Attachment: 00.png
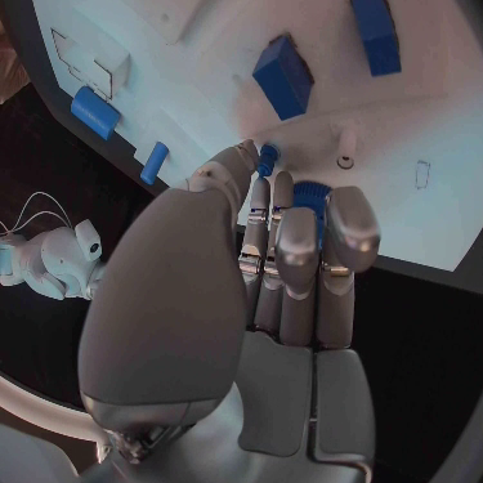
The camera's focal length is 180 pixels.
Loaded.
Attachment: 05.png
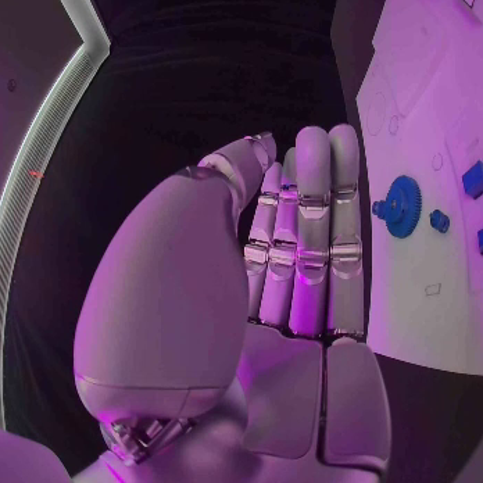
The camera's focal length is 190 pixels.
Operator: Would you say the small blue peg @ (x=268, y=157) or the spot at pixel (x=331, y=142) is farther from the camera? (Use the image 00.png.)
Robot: The small blue peg @ (x=268, y=157)
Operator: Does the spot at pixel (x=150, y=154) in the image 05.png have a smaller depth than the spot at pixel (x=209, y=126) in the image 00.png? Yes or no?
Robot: No
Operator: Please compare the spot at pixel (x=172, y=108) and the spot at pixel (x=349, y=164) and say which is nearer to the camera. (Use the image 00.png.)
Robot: The spot at pixel (x=349, y=164)
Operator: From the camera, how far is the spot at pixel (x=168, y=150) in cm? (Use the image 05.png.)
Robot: 68.2 centimeters
